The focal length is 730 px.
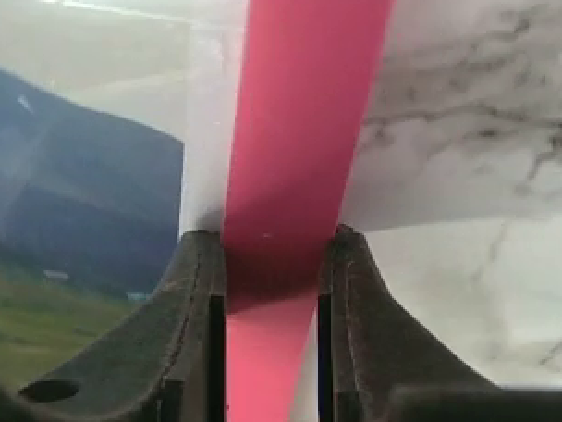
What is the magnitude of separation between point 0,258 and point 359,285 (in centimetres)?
10.7

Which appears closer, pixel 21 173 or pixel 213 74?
pixel 213 74

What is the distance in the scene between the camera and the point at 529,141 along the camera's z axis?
0.133 meters

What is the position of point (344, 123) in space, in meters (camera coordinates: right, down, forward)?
(0.011, -0.015, 0.125)

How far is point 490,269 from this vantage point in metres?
0.157

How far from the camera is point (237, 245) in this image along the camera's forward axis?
0.140m

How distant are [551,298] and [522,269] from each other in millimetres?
12

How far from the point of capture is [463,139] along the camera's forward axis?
0.446 feet

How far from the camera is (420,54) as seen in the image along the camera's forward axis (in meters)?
0.125

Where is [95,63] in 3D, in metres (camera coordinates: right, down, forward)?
(-0.036, -0.028, 0.139)

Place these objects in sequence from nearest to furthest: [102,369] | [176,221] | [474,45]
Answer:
[102,369]
[474,45]
[176,221]

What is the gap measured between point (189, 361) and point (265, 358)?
74mm

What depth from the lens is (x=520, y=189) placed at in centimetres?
14.1

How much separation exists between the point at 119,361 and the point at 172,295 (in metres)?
0.024

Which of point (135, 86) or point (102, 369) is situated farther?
point (135, 86)

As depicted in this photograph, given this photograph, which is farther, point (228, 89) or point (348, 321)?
point (228, 89)

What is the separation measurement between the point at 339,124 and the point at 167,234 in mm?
59

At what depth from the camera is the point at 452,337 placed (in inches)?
6.87

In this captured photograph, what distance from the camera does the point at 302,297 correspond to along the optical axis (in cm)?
14.9

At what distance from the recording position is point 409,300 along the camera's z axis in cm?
16.9

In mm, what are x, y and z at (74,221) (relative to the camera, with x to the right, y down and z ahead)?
(-47, 2, 169)

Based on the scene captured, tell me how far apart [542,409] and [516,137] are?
0.353 feet

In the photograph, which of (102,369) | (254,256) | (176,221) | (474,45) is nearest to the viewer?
(102,369)
